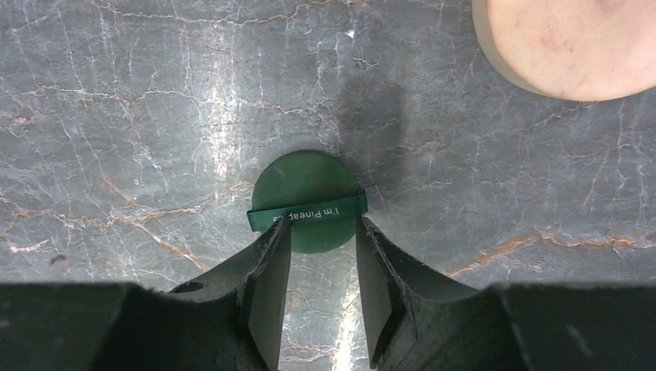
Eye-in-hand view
Mirror the photo across its vertical centre line. From the green disc @ (308, 194), which way is the round tan compact @ (573, 42) now, right or left?
A) right
B) left
Answer: B
Is the list [the round tan compact @ (573, 42), the green disc @ (308, 194)] already sorted by image x from smallest to largest, with x growing rightward?
A) yes
B) no
Answer: B
